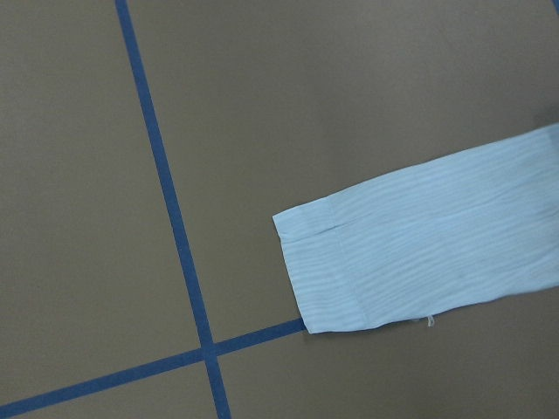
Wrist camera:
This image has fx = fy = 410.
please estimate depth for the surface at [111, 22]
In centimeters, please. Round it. It's roughly 36 cm from the lens.
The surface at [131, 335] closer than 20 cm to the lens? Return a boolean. false
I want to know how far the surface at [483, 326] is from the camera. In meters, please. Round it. About 0.33 m.
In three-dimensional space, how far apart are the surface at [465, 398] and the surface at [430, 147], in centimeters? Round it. Approximately 21 cm.
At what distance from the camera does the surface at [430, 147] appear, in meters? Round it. 0.36 m from the camera.
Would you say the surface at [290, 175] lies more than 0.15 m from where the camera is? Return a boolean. true
